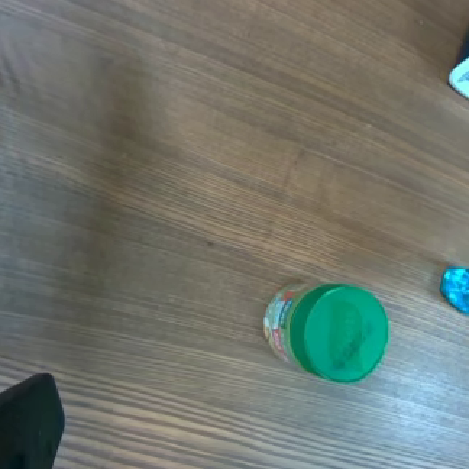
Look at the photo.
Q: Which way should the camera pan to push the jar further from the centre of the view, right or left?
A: Left
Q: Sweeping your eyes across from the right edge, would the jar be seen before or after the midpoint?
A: Before
